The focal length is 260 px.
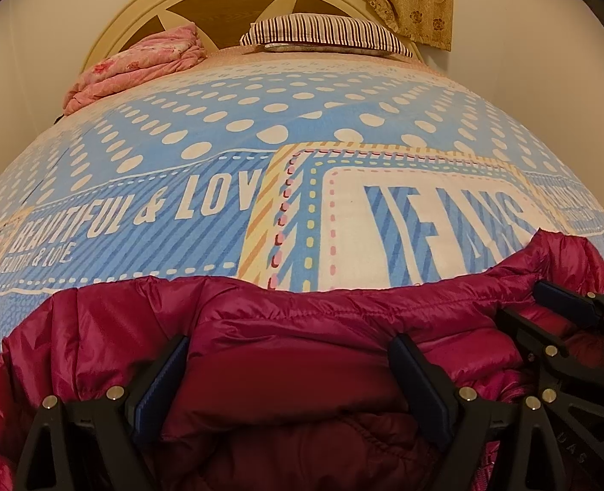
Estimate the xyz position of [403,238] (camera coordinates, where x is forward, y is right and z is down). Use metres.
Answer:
(0.150, 0.061, -0.005)

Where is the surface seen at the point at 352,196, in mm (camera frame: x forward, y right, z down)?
(175, 34, -34)

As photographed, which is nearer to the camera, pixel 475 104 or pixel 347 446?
pixel 347 446

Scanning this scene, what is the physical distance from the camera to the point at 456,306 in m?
0.106

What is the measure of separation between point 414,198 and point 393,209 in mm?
25

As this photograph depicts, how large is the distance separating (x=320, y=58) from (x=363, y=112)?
0.515 meters

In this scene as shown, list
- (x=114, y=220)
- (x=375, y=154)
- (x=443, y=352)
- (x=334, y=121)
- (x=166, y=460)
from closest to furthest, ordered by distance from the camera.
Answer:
(x=166, y=460), (x=443, y=352), (x=114, y=220), (x=375, y=154), (x=334, y=121)

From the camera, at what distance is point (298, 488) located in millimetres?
57

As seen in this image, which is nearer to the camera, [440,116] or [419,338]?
[419,338]

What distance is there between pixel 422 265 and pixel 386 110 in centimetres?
25.9

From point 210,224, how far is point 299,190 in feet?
0.208

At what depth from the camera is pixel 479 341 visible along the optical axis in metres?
0.100

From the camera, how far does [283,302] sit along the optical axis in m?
0.103

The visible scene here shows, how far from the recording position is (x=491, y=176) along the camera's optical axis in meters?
0.215

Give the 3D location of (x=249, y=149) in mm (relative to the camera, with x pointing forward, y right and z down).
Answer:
(219, -45, -85)

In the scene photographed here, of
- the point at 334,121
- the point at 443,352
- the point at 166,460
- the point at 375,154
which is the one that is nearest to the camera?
the point at 166,460

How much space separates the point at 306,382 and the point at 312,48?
40.13 inches

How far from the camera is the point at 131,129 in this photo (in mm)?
300

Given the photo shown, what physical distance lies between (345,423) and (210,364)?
52 mm

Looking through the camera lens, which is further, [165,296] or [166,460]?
[165,296]

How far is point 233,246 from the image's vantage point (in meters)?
0.143

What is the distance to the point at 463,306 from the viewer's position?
0.350ft

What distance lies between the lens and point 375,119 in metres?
0.278
